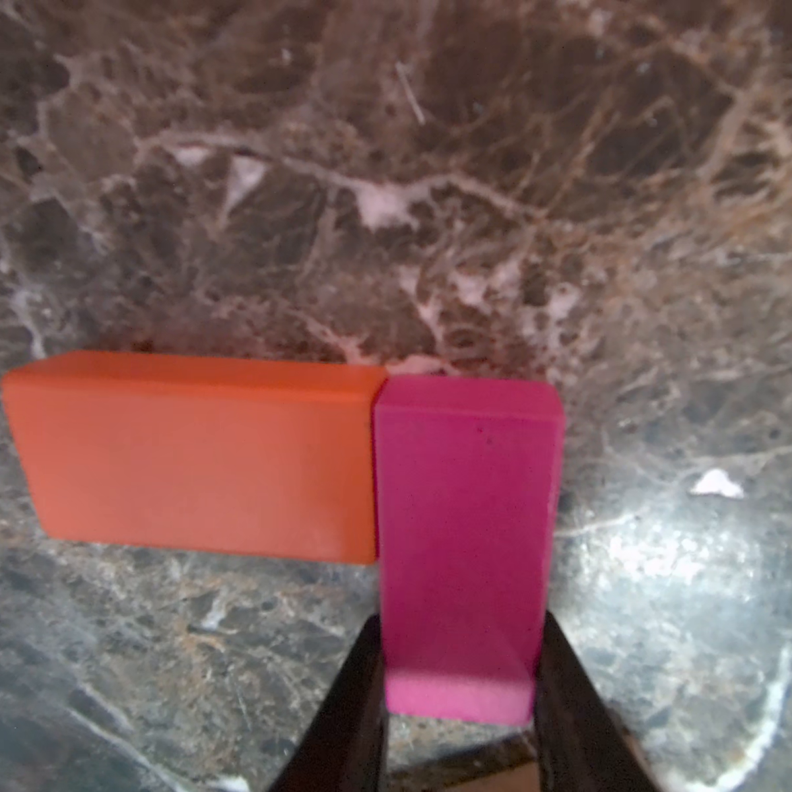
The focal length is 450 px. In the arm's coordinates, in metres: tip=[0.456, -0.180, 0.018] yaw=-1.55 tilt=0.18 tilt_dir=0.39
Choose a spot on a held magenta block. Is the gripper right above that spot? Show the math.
Held magenta block: at (466, 521)
Where the gripper would land: (458, 635)
Gap right in the image: about 0.003 m
Gap up in the image: about 0.037 m
Image right, in the arm's axes = (cos(yaw), sin(yaw)) = (cos(-1.55), sin(-1.55)) = (0.021, -1.000)
Image up, in the arm's axes = (-sin(yaw), cos(yaw)) = (1.000, 0.021)
Move = gap right * image right + gap up * image up = 0.003 * (0.021, -1.000) + 0.037 * (1.000, 0.021) = (0.037, -0.002) m
Target = tip + move = (0.456, -0.180) + (0.037, -0.002) = (0.493, -0.182) m
Distance to move = sqrt(0.037^2 + (-0.002)^2) = 0.037 m
Lined up (within 0.02 m)? 0.037 >= 0.02, so no
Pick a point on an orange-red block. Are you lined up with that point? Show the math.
Orange-red block: at (191, 455)
Where the gripper would land: (458, 635)
Gap right in the image: about -0.042 m
Gap up in the image: about 0.046 m
Image right, in the arm's axes = (cos(yaw), sin(yaw)) = (cos(-1.55), sin(-1.55)) = (0.021, -1.000)
Image up, in the arm's axes = (-sin(yaw), cos(yaw)) = (1.000, 0.021)
Move = gap right * image right + gap up * image up = -0.042 * (0.021, -1.000) + 0.046 * (1.000, 0.021) = (0.045, 0.043) m
Target = tip + move = (0.456, -0.180) + (0.045, 0.043) = (0.501, -0.137) m
Distance to move = sqrt(0.045^2 + 0.043^2) = 0.062 m
Lined up (within 0.02 m)? 0.062 >= 0.02, so no
